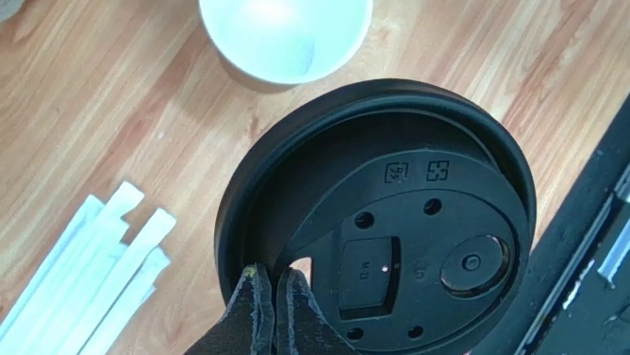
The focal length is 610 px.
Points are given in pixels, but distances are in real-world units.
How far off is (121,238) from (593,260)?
32.4cm

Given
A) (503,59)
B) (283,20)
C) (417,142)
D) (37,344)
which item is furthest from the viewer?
(503,59)

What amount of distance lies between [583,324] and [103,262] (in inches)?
12.91

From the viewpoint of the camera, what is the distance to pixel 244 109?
1.309 feet

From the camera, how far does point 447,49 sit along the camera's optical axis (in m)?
0.432

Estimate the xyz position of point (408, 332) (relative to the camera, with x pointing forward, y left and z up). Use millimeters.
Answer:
(161, -24, -41)

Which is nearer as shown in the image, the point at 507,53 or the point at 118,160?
the point at 118,160

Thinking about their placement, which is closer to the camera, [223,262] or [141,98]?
[223,262]

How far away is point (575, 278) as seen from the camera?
0.437m

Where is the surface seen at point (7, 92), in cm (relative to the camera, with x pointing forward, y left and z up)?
(36.9, 19.1, 5.3)

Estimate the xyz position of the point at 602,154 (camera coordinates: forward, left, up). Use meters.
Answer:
(0.453, -0.205, 0.016)

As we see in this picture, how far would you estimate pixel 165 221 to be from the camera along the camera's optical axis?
0.379 m

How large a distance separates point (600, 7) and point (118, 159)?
0.356m

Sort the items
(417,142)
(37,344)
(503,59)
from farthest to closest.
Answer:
1. (503,59)
2. (37,344)
3. (417,142)

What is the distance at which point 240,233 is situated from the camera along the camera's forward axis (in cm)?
15.1

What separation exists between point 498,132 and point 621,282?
343 mm

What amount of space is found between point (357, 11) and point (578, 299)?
10.21 inches

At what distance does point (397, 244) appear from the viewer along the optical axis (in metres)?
0.149

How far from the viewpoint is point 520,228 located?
6.15 inches

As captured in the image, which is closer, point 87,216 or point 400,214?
point 400,214

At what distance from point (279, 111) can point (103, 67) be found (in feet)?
0.379

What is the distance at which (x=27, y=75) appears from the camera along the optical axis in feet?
1.222

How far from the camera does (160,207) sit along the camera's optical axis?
0.382 meters
